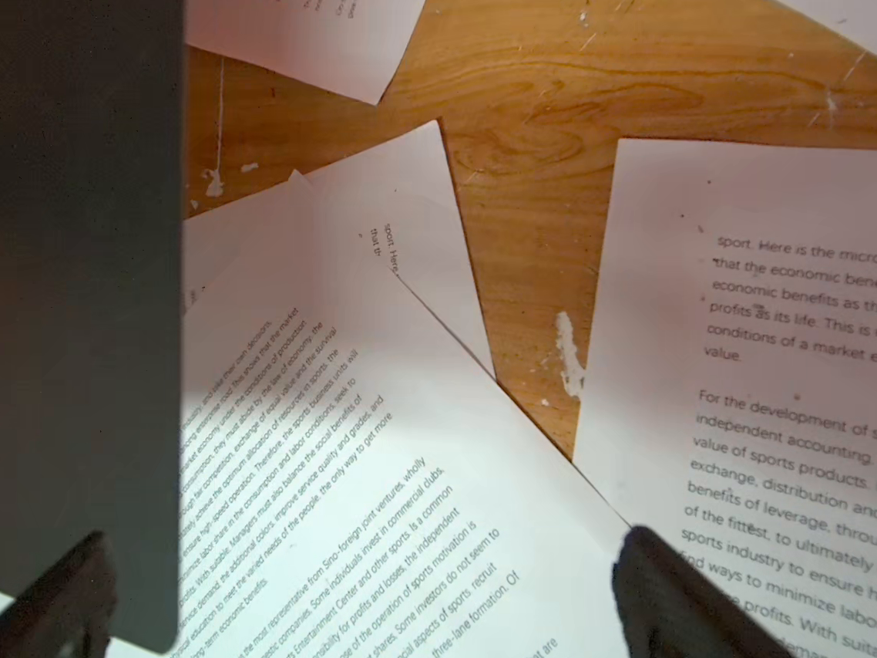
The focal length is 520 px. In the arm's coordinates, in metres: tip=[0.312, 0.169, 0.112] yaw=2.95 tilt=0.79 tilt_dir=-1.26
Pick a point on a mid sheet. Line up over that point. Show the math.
Mid sheet: pixel (857, 392)
Spot straight below the gripper: (489, 468)
Gap right in the picture ≈ 0.103 m
Gap up in the picture ≈ 0.025 m
Picture right, in the arm's axes = (cos(yaw), sin(yaw)) = (cos(2.95), sin(2.95)) = (-0.982, 0.190)
Picture up, in the arm's axes = (-sin(yaw), cos(yaw)) = (-0.190, -0.982)
Move = gap right · picture right + gap up · picture up = 0.103 · (-0.982, 0.190) + 0.025 · (-0.190, -0.982) = (-0.106, -0.005) m
Target = tip + move = (0.312, 0.169) + (-0.106, -0.005) = (0.206, 0.164) m
Length of the move = √((-0.106)² + (-0.005)²) = 0.106 m
Already lined up (within 0.02 m)? 0.106 ≥ 0.02, so no
